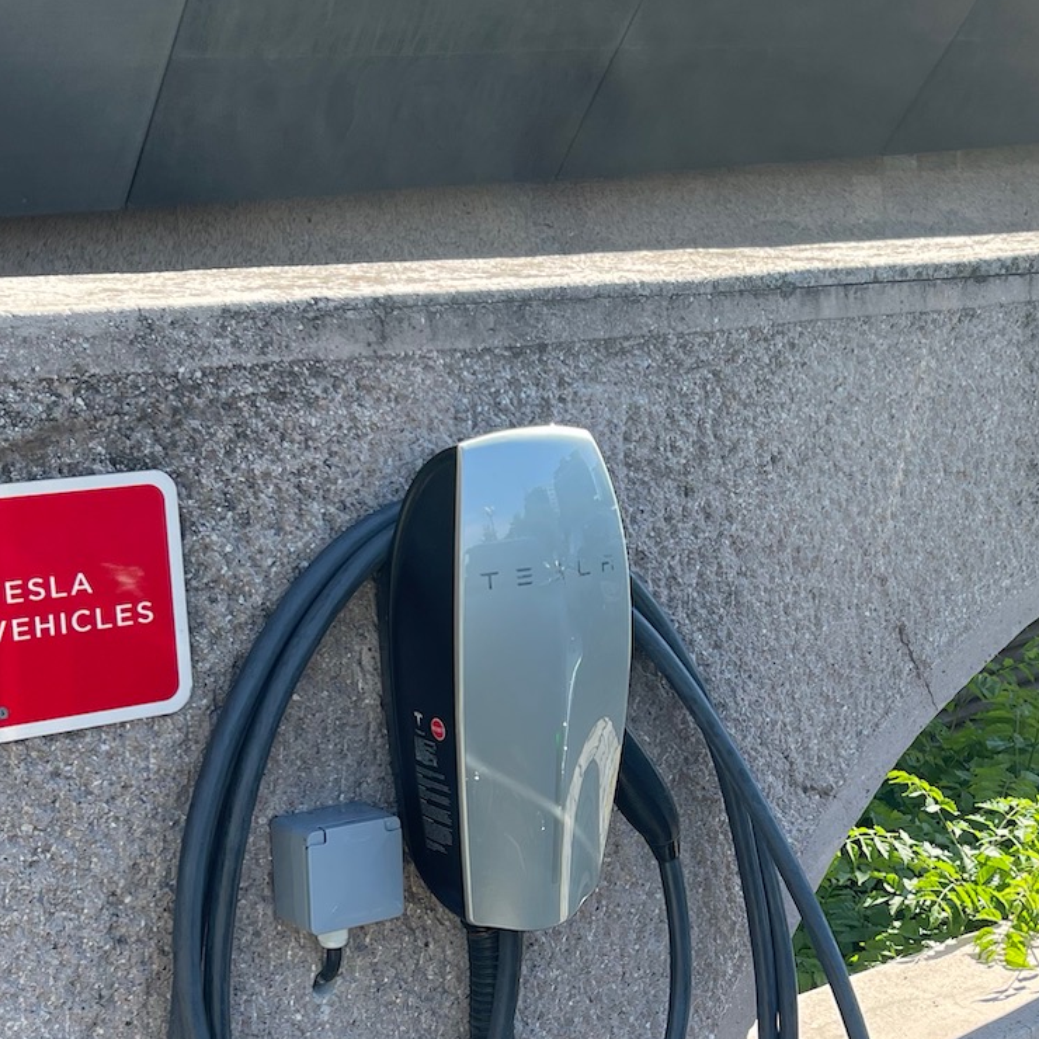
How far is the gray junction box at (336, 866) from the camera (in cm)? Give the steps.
Opposite edges: (336, 804), (336, 946)
Physical size ~ 15.0 cm
Size in pixels = 946 - 804 = 142 px
Focal length ~ 2180 px
Depth = focal length * physical size / size in pixels = 2180 * 15.0 / 142 = 230.3 cm
